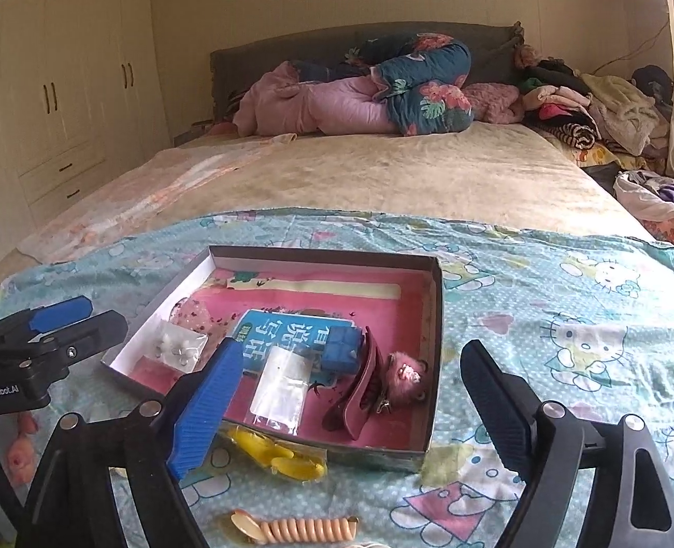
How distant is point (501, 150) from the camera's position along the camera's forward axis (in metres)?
0.854

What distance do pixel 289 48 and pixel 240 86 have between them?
0.446 meters

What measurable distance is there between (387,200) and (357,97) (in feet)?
2.563

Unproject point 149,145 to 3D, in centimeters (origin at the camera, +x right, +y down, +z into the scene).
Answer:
(-168.9, -111.6, 232.3)

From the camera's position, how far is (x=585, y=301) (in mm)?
287

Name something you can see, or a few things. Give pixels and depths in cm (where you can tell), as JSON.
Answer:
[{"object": "orange spiral hair tie", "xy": [298, 529]}, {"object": "blue cube", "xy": [342, 352], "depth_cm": 25.6}, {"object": "clear packet", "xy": [282, 389]}, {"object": "yellow clip", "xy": [277, 457], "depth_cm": 17.2}, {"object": "teal cartoon-print sheet", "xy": [588, 334], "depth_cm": 24.2}, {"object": "pink furry clip", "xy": [404, 376], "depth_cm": 22.1}]

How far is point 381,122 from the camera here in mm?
1106

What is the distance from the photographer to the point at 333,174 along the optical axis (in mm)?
724

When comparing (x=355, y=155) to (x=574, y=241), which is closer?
(x=574, y=241)

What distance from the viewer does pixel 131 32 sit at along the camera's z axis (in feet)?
5.578

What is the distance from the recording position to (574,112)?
104.0cm

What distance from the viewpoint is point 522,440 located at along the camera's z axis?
0.211 feet

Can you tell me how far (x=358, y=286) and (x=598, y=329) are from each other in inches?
10.85

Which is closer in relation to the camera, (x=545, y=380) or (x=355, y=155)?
(x=545, y=380)

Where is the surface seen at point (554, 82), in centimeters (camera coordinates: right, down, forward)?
(109.2, -95.9, 110.4)

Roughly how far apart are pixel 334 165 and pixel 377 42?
0.991m

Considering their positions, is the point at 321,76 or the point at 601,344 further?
the point at 321,76

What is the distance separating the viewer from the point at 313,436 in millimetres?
218
